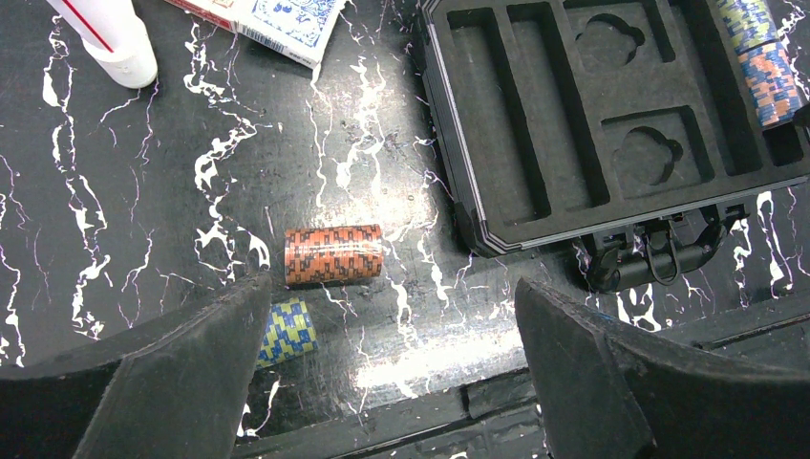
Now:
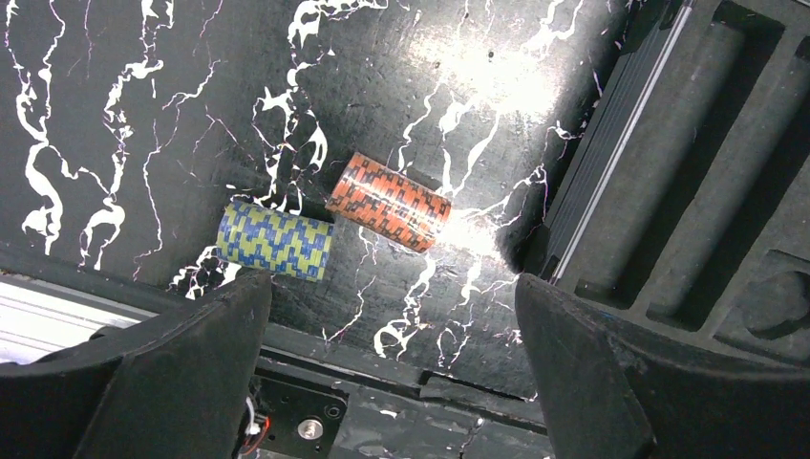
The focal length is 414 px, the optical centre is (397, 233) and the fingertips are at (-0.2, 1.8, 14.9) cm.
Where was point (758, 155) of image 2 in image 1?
[543, 68]
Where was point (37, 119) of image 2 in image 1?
[14, 361]
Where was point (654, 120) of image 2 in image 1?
[464, 90]
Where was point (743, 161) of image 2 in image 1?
[537, 77]
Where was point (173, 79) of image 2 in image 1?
[122, 264]
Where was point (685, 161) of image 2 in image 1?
[507, 105]
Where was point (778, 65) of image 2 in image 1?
[506, 25]
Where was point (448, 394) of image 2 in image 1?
[497, 403]
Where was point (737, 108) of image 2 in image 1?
[505, 58]
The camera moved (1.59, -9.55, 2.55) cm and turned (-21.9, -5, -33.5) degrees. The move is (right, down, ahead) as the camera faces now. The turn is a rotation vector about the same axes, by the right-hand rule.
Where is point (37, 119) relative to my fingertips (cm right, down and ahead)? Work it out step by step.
In image 1: (14, 361)
Lens distortion: small
Without the rotation = (14, 361) rotated by (21.9, 5, 33.5) degrees = (94, -12)
Shift in y = -12 - 119 = -131 px
Pixels from centre = -12 - 233 = -245 px
Depth = (focal length * move down - pixels from centre * move ahead) / shift = (414 * (-9.55) - (-245) * 2.55) / (-131) = (-3953.7 - (-624.75)) / (-131) = -3328.95 / (-131) = 25.4 cm
Right of the camera ~ -22.5 cm
Down from the camera ~ -7.1 cm
From the fingertips = (right, down, depth) - fingertips = (-22.5, -7.1, 25.4) - (-0.2, 1.8, 14.9) = (-22.3, -8.9, 10.5) cm
Between the fingers? no
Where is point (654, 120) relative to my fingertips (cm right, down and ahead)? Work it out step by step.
In image 1: (464, 90)
Lens distortion: small
Without the rotation = (464, 90) rotated by (21.9, 5, 33.5) degrees = (657, -26)
Shift in y = -26 - 120 = -146 px
Pixels from centre = -26 - 233 = -259 px
Depth = (focal length * move down - pixels from centre * move ahead) / shift = (414 * (-9.55) - (-259) * 2.55) / (-146) = (-3953.7 - (-660.45)) / (-146) = -3293.25 / (-146) = 22.6 cm
Right of the camera ~ 14.3 cm
Down from the camera ~ -6.2 cm
From the fingertips = (right, down, depth) - fingertips = (14.3, -6.2, 22.6) - (-0.2, 1.8, 14.9) = (14.5, -8.0, 7.7) cm
Between the fingers? no
